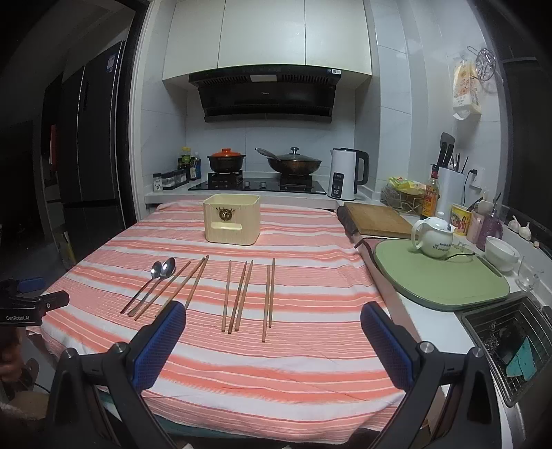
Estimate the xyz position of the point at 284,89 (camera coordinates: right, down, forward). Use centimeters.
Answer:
(7.8, -92.4, 107.9)

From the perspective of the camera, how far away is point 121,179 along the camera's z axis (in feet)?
3.011

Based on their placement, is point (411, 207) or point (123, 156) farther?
point (123, 156)

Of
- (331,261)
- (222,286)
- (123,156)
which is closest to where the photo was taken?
(222,286)

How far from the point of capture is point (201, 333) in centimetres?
31.6

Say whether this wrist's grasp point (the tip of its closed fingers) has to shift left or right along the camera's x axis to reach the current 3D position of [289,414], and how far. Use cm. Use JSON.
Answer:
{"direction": "right", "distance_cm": 2.0}

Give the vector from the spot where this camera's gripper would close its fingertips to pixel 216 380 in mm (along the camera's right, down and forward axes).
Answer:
(-75, 152, 102)

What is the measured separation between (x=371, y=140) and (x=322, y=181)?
18.88 inches

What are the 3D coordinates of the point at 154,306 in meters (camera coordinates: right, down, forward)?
(-0.235, 0.136, 0.362)

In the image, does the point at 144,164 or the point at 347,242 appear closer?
the point at 347,242

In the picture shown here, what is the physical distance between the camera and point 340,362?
10.49 inches

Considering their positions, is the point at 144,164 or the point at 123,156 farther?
the point at 144,164

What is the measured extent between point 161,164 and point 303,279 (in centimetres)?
117.0

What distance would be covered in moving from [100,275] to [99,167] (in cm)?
93.4

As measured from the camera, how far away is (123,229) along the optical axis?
1051mm

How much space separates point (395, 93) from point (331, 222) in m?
0.799

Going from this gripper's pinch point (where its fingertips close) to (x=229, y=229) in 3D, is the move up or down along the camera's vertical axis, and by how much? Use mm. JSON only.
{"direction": "up", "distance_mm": 62}

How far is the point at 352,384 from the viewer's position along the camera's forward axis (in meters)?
0.225

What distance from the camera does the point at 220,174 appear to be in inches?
48.39

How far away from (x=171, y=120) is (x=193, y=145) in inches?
12.32

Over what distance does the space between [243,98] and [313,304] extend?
1300 mm

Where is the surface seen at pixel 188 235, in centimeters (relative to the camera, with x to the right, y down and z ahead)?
(-27.9, -1.0, 67.3)

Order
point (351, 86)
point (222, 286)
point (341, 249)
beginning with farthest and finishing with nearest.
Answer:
point (351, 86) → point (341, 249) → point (222, 286)

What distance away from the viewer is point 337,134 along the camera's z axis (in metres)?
1.327

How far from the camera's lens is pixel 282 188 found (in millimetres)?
1111

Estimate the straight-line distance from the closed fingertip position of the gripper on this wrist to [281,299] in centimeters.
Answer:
29.6

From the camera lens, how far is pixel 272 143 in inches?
55.39
